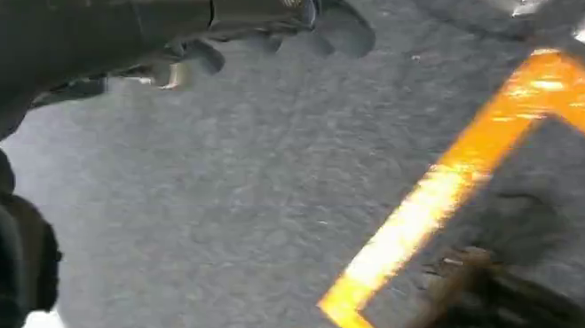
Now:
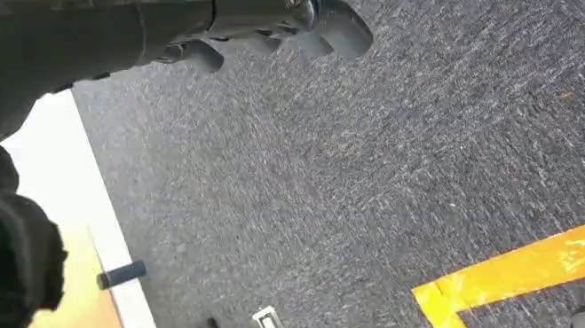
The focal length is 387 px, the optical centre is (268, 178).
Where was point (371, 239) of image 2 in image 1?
[279, 273]
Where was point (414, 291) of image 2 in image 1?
[319, 305]
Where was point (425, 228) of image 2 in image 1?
[313, 247]
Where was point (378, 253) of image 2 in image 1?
[288, 282]
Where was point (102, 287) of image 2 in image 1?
out of view
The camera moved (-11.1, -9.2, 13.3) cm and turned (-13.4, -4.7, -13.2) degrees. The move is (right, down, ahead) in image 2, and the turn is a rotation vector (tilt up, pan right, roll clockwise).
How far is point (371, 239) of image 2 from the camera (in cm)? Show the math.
Same point in image 1: (279, 273)
Lens distortion: small
Corrected for the turn = (279, 273) rotated by (13.4, 4.7, 13.2) degrees = (299, 185)
Disparity in x = 299 - 371 = -72 px
Pixels from centre = 299 - 268 = 31 px
Depth = (focal length * move right - pixels from centre * move ahead) / disparity = (387 * (-11.1) - 31 * 13.3) / (-72) = (-4295.7 - 412.3) / (-72) = -4708 / (-72) = 65.4 cm
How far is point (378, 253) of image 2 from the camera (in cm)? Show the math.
Same point in image 1: (288, 282)
Lens distortion: small
Corrected for the turn = (288, 282) rotated by (13.4, 4.7, 13.2) degrees = (305, 195)
Disparity in x = 305 - 378 = -73 px
Pixels from centre = 305 - 268 = 37 px
Depth = (focal length * move right - pixels from centre * move ahead) / disparity = (387 * (-11.1) - 37 * 13.3) / (-73) = (-4295.7 - 492.1) / (-73) = -4787.8 / (-73) = 65.6 cm
